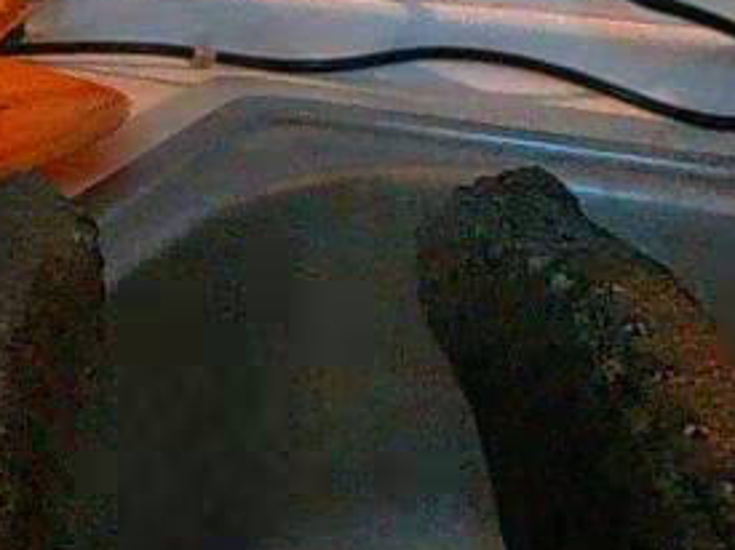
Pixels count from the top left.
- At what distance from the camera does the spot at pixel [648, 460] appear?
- 71 mm
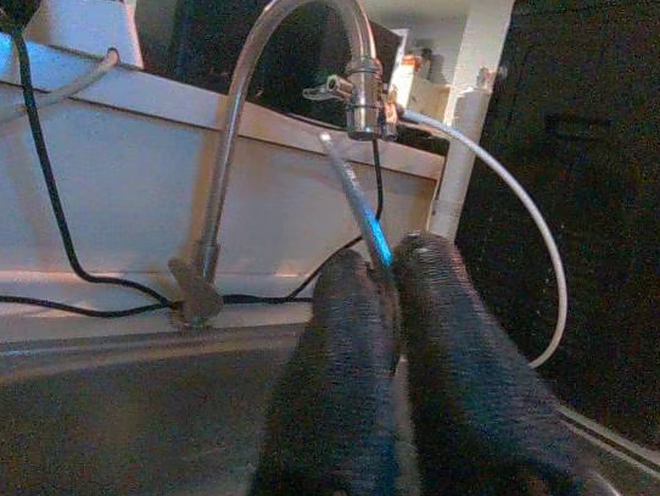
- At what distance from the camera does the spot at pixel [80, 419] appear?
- 397 mm
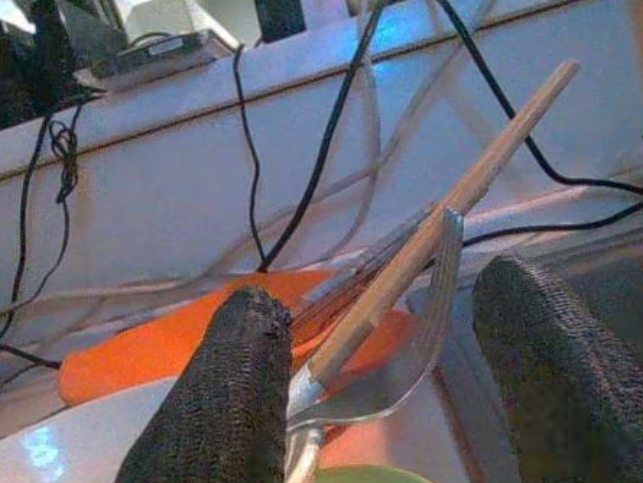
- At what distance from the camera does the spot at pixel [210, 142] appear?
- 527 mm
